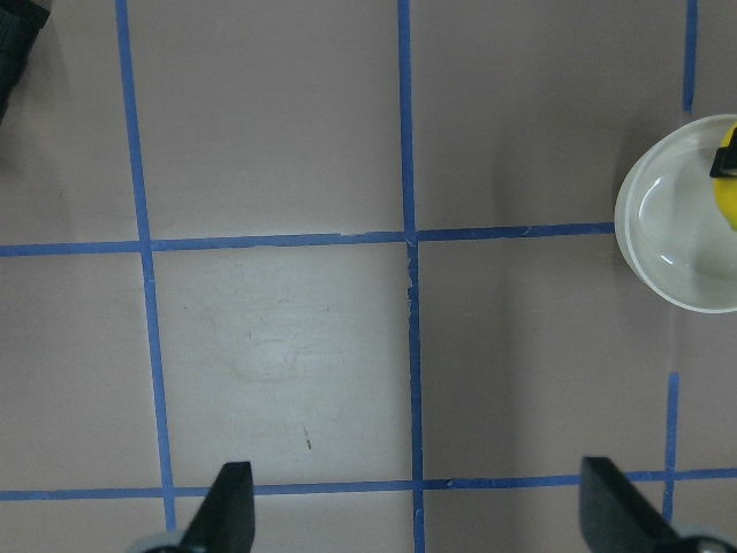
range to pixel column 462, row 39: 454 mm
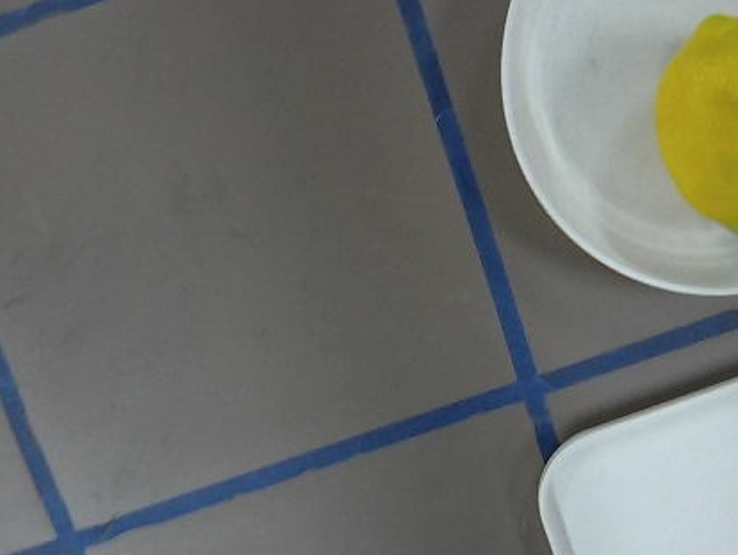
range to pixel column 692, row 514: 408 mm
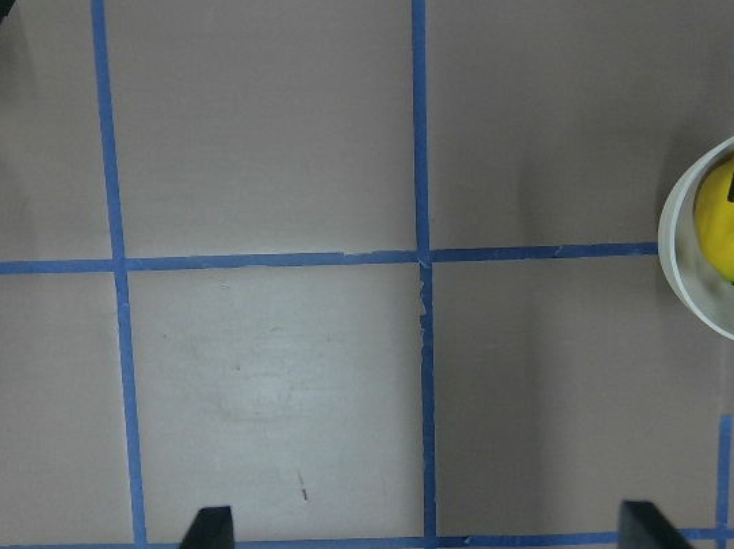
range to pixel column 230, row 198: 489 mm
